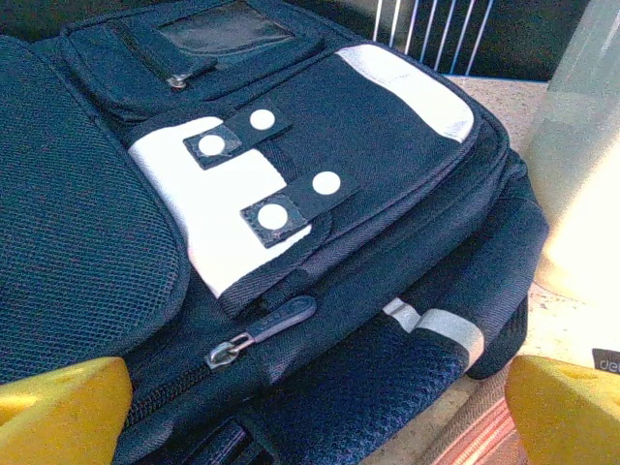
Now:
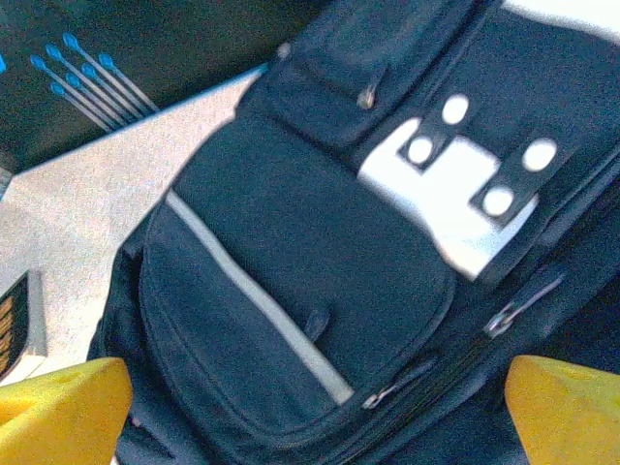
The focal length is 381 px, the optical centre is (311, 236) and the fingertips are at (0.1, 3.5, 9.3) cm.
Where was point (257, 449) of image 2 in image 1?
out of view
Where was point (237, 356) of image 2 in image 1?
out of view
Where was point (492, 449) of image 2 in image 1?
out of view
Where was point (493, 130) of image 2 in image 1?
[289, 151]
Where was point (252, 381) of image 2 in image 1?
out of view
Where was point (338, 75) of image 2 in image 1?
[158, 53]
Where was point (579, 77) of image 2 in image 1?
[378, 133]
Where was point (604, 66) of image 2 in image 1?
[400, 132]
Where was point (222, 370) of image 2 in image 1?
out of view
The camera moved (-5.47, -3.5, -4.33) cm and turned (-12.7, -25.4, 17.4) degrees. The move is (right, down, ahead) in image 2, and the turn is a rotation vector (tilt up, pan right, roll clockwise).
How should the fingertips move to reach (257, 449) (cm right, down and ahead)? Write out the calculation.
Match in image 1: out of view, so can't triangulate
Depth by eye ≈ 21.5 cm
Right of the camera ≈ -3.1 cm
Down from the camera ≈ 12.2 cm
Offset = (right, down, depth) − fingertips = (-3.1, 12.2, 21.5) − (0.1, 3.5, 9.3) = (-3.2, 8.7, 12.2) cm
If I closed now, would that point be between the fingertips? no
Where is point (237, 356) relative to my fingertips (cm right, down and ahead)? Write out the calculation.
Match in image 1: out of view, so can't triangulate
Depth by eye ≈ 23.2 cm
Right of the camera = (x − centre x) × depth / focal length = (237 − 311) × 23.2 / 381 = -4.5 cm
Down from the camera = (y − centre y) × depth / focal length = (356 − 236) × 23.2 / 381 = 7.3 cm
Offset = (right, down, depth) − fingertips = (-4.5, 7.3, 23.2) − (0.1, 3.5, 9.3) = (-4.6, 3.8, 13.9) cm
If I closed now, would that point be between the fingertips? no
